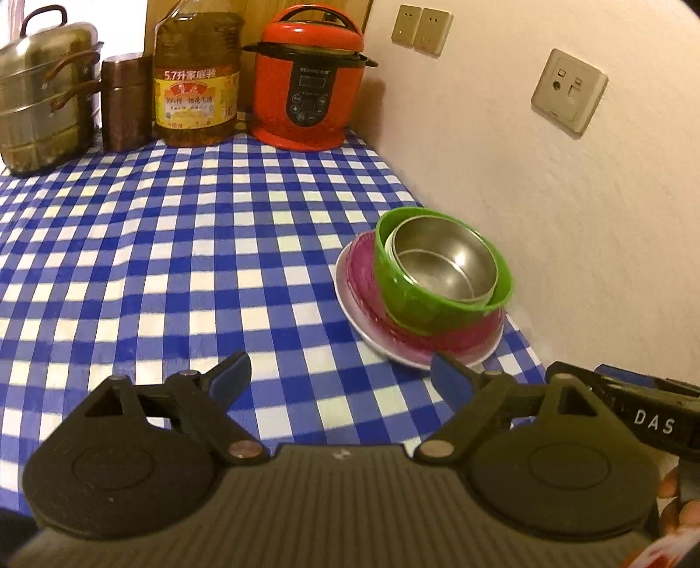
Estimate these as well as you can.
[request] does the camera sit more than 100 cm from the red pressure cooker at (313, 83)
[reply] no
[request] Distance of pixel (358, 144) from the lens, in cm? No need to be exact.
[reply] 67 cm
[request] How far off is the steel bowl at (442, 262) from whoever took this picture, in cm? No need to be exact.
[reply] 36 cm
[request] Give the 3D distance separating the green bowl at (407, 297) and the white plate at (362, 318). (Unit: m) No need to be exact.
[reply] 0.05 m
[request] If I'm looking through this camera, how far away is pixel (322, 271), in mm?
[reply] 391 mm
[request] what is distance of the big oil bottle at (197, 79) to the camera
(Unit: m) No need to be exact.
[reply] 0.44 m
